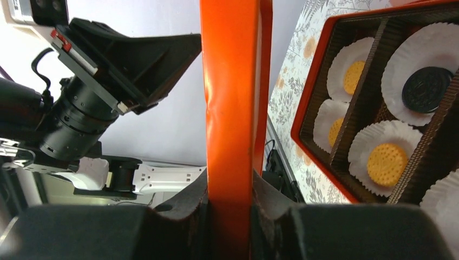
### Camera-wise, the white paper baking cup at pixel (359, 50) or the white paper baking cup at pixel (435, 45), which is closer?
the white paper baking cup at pixel (435, 45)

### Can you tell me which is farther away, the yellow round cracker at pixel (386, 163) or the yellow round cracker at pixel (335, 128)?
the yellow round cracker at pixel (335, 128)

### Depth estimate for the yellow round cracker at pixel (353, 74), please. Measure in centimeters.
around 34.4 cm

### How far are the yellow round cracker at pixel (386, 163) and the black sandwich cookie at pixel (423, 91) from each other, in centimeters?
around 8.5 cm

